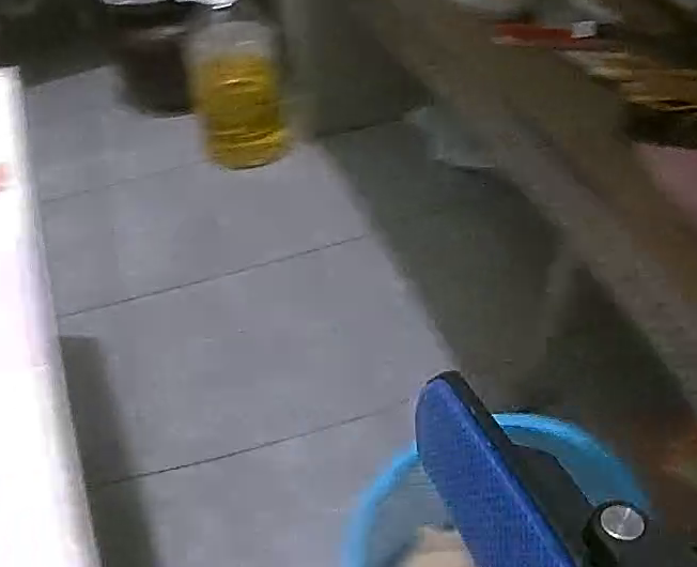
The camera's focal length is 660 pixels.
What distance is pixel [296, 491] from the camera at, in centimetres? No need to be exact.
74cm.
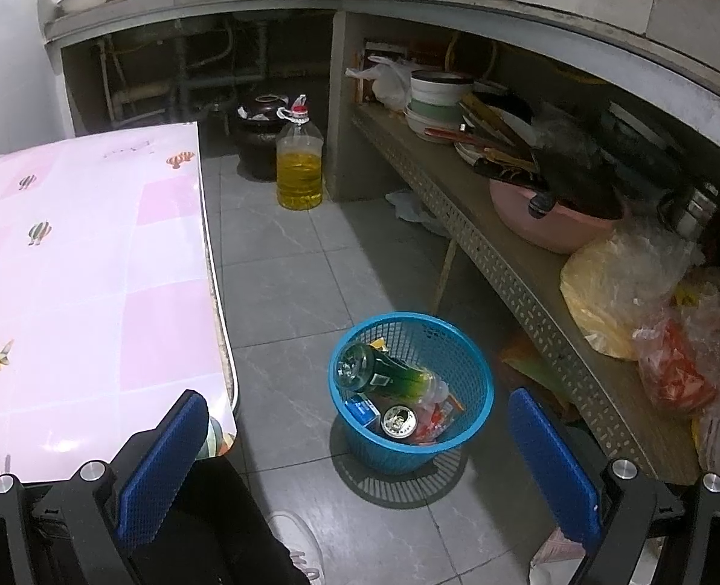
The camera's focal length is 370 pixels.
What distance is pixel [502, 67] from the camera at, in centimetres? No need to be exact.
99cm.
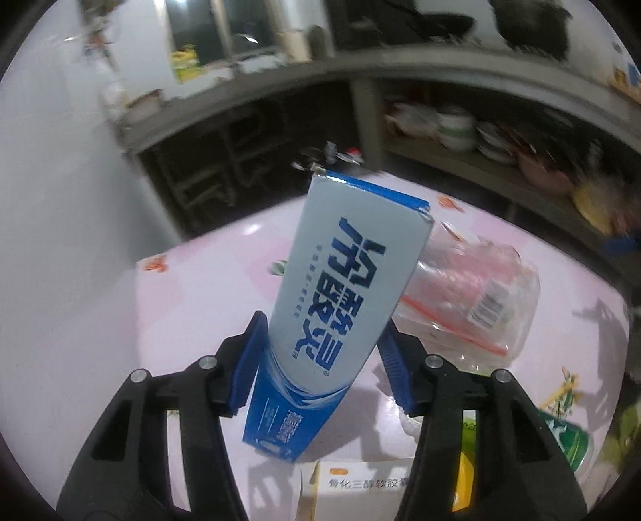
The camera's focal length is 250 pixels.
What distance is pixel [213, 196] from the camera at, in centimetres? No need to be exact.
140cm.
